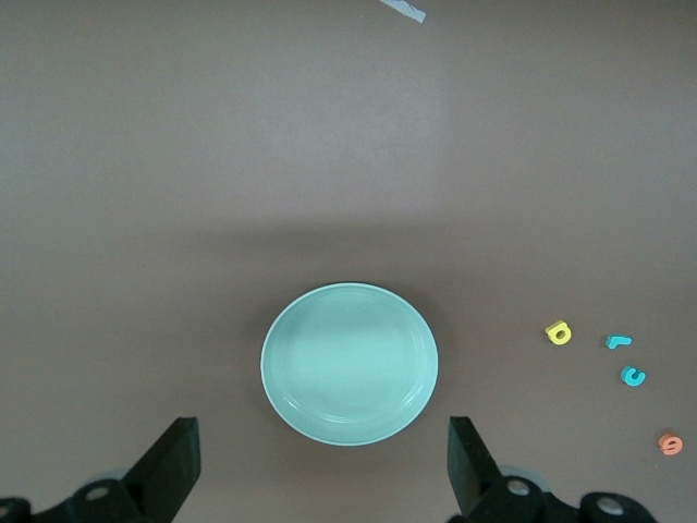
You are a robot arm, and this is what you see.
Tell me the distance between pixel (467, 112) and the green plate located at (351, 365).
~30.7 cm
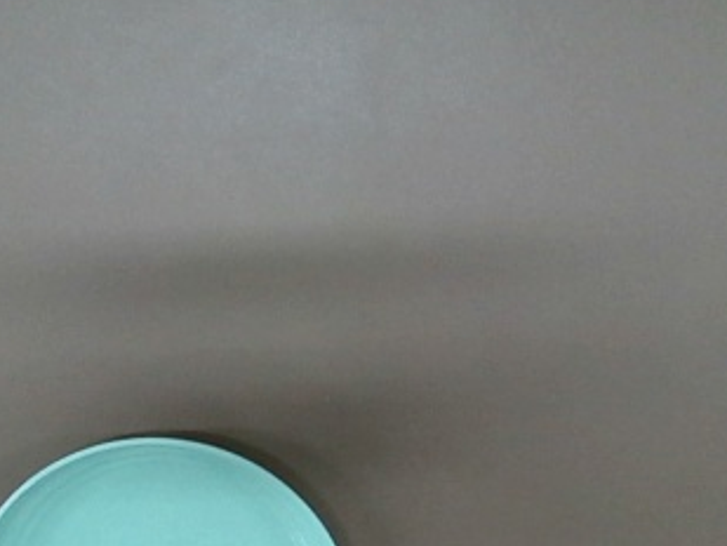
Tell me the distance between pixel (419, 50) and the green plate located at (111, 521).
~28.4 cm
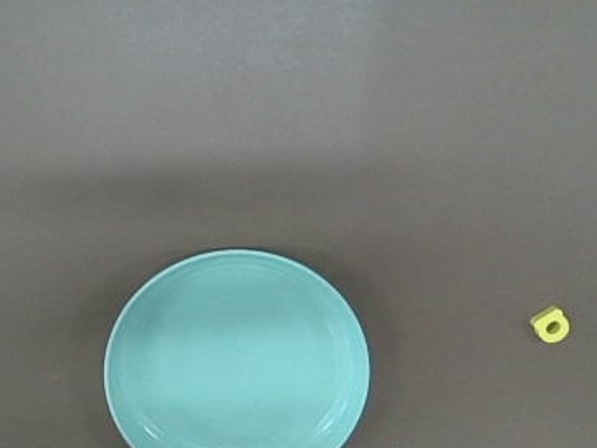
Tell me the distance between the green plate located at (235, 371) and pixel (453, 20).
~30.5 cm
